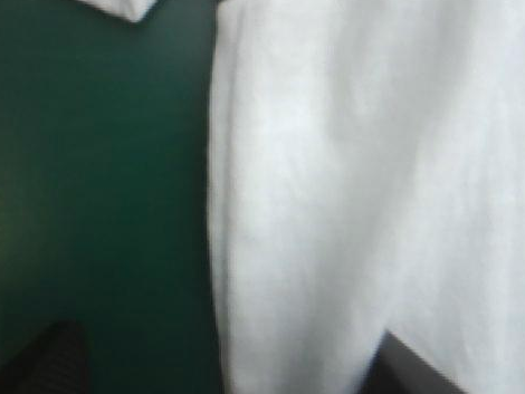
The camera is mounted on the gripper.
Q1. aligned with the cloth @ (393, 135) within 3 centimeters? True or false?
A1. false

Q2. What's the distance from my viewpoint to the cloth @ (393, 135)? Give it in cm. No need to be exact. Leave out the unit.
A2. 12

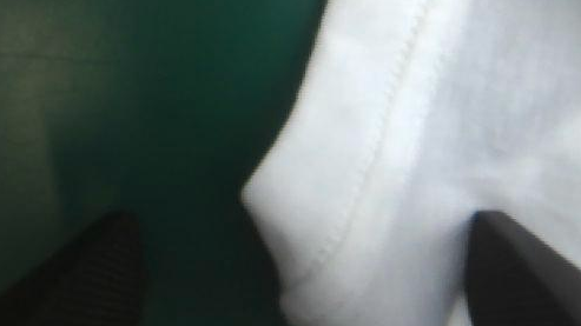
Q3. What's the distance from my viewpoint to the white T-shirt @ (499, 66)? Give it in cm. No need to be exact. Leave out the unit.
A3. 11

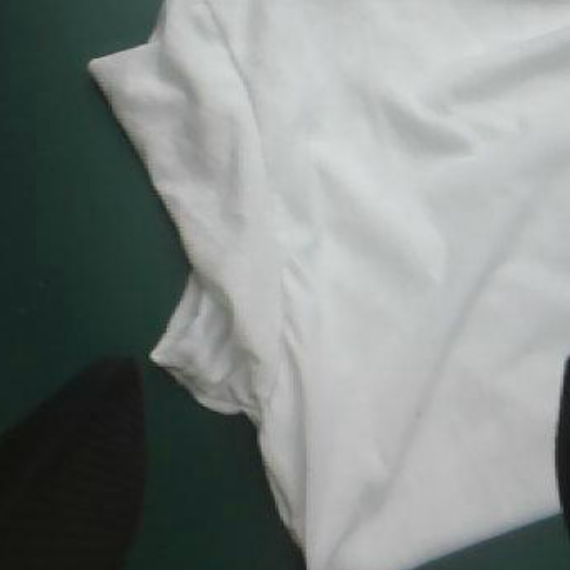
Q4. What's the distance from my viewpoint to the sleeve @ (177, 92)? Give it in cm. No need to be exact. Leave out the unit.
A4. 38

